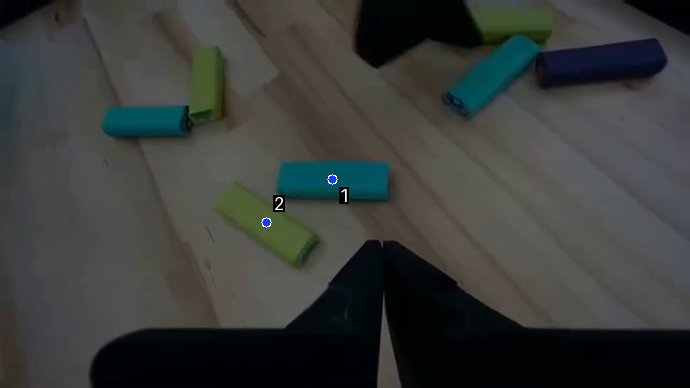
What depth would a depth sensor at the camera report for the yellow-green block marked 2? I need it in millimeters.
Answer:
230
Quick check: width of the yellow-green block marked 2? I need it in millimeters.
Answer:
25
